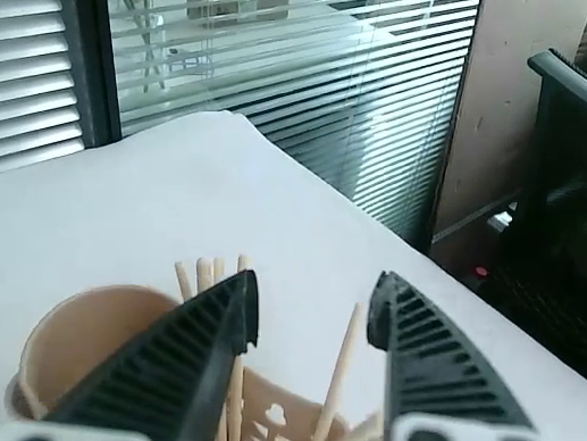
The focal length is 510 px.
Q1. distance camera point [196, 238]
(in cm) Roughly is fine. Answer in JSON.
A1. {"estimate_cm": 53}

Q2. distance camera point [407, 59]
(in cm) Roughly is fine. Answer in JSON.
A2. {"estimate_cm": 98}

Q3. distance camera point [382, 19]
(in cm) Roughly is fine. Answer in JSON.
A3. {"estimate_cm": 89}

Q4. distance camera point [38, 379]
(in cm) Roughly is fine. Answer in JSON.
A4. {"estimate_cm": 25}

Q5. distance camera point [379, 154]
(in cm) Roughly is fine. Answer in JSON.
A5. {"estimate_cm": 107}

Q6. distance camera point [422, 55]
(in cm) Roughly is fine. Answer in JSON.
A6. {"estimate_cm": 100}

